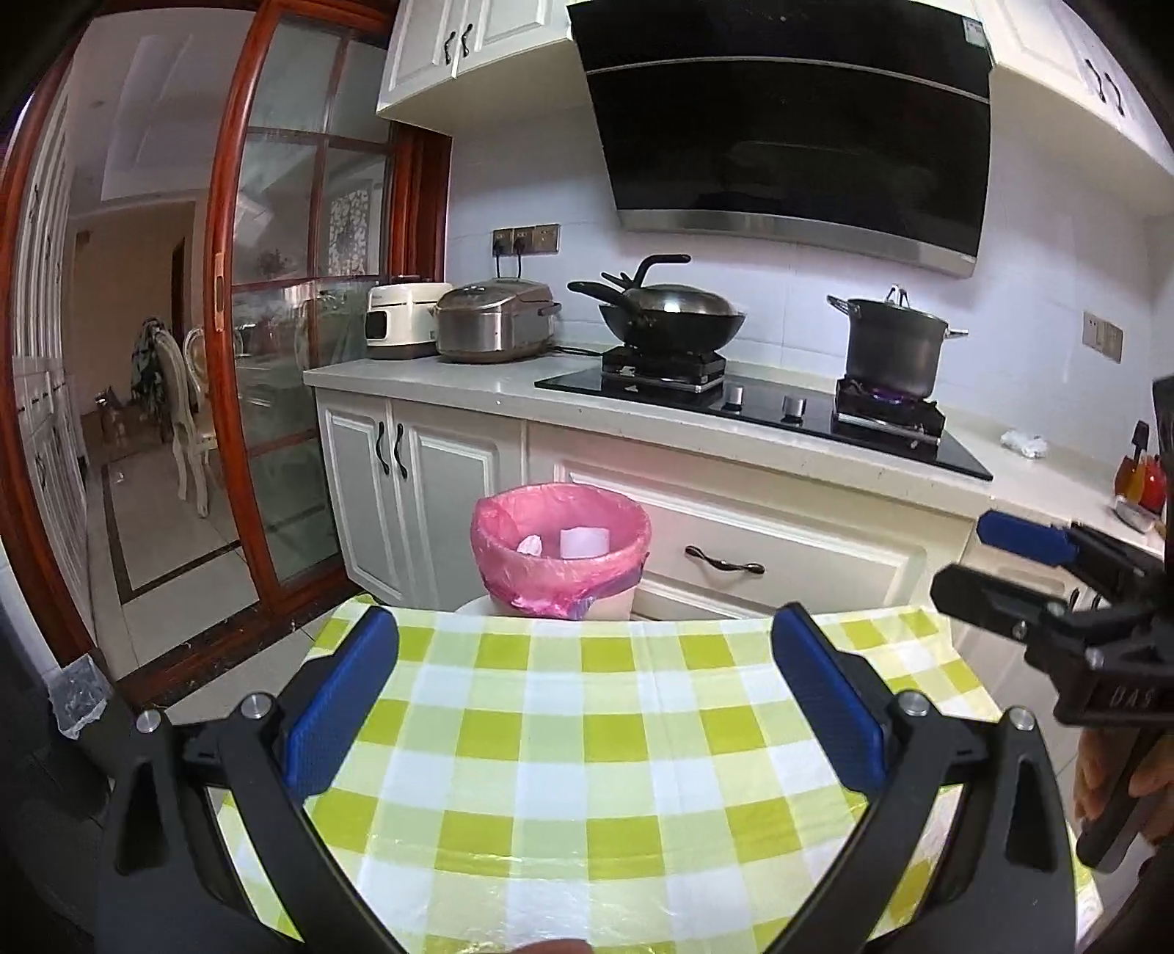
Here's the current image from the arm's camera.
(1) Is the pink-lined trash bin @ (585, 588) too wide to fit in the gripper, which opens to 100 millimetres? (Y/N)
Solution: Y
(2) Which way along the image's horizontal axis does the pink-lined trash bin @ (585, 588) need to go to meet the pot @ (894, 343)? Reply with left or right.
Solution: right
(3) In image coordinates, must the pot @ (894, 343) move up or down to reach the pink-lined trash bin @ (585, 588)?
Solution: down
